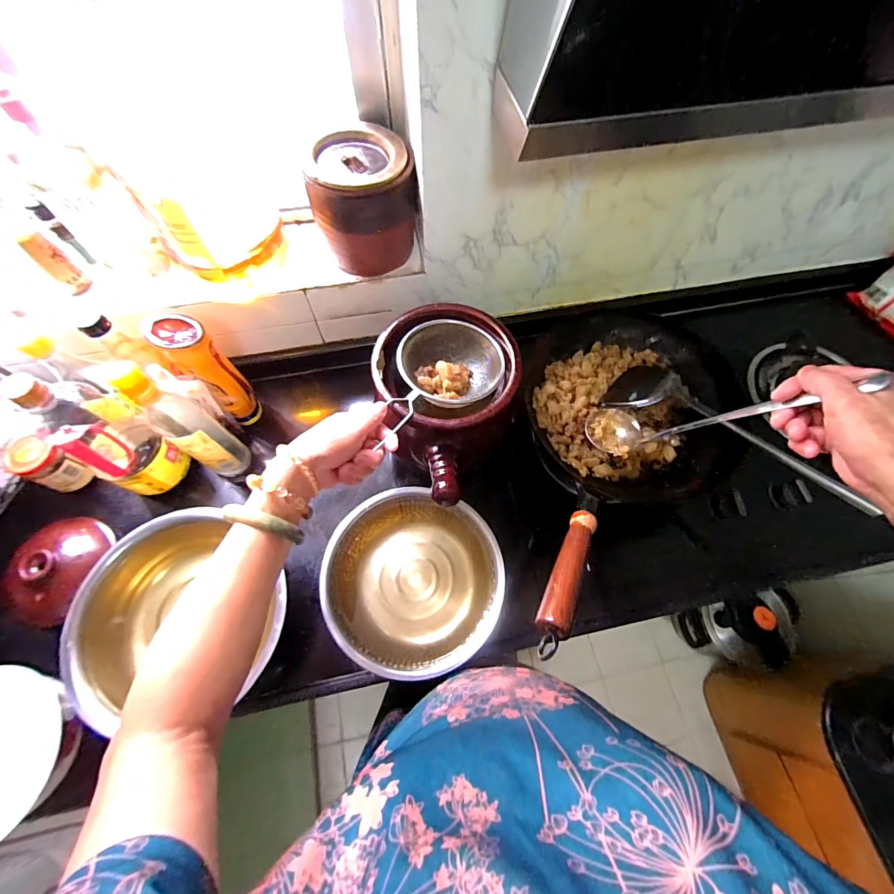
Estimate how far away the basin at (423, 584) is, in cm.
56.4
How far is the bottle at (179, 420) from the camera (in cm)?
56.2
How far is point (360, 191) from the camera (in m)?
0.51
